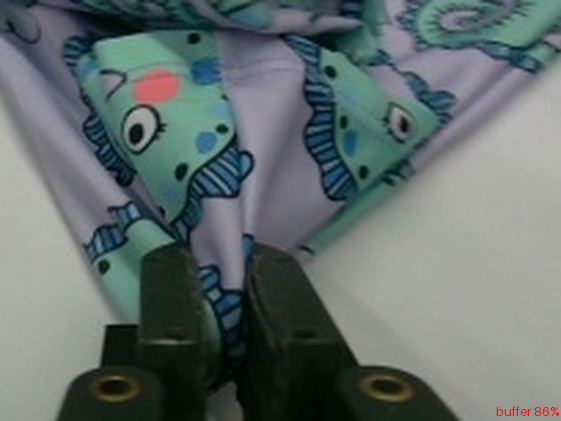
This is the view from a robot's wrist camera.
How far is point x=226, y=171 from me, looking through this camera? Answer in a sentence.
The camera is 9.8 cm from point x=226, y=171.
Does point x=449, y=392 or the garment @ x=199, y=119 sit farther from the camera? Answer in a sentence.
That would be point x=449, y=392.
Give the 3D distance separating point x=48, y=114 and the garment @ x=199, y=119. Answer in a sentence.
It's about 4.5 cm.
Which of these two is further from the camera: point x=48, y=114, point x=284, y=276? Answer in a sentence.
Point x=48, y=114 is more distant.
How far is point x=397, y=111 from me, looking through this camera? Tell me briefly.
Depth: 13.2 cm.
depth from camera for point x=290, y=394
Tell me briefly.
Looks like 7.3 cm.
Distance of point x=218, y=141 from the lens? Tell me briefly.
Estimated at 10.0 cm.
